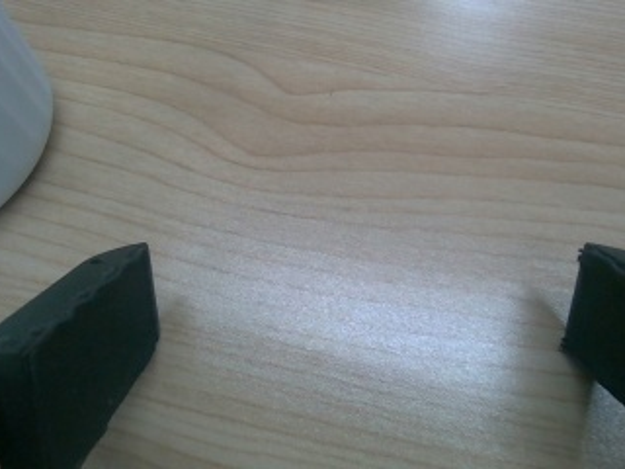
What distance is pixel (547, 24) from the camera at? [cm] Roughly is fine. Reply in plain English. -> Close to 14cm.
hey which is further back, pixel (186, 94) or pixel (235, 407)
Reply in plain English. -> Pixel (186, 94) is deeper.
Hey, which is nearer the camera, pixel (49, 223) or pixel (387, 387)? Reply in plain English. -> Pixel (387, 387) is nearer the lens.
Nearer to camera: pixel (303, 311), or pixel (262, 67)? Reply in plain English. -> Looks like pixel (303, 311).
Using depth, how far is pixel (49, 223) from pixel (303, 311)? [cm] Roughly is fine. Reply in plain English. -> Close to 7cm.
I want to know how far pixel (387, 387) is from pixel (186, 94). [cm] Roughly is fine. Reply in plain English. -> That's roughly 10cm.
